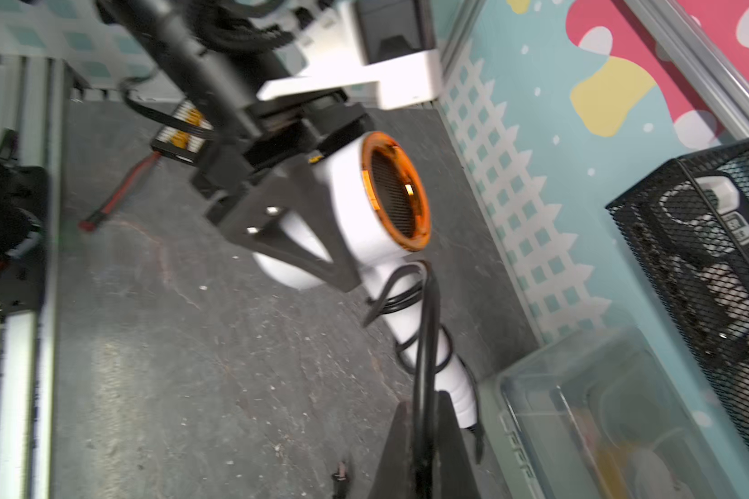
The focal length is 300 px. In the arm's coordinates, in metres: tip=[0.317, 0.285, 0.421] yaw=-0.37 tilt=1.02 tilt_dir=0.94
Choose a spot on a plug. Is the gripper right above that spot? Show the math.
Plug: pixel (340, 473)
Going straight down, the gripper lands at: (308, 428)
Error right in the picture ≈ 0.051 m
Error up in the picture ≈ -0.050 m
Picture right, in the arm's axes = (cos(yaw), sin(yaw)) = (cos(-0.37), sin(-0.37)) = (0.932, -0.362)
Picture up, in the arm's axes = (-sin(yaw), cos(yaw)) = (0.362, 0.932)
Move = error right × picture right + error up × picture up = 0.051 × (0.932, -0.362) + (-0.050) × (0.362, 0.932) = (0.029, -0.065) m
New position = tip + move = (0.317, 0.285) + (0.029, -0.065) = (0.346, 0.220) m
Length of the move = √(0.029² + (-0.065)²) = 0.071 m
Lined up (within 0.02 m)? 0.071 ≥ 0.02, so no
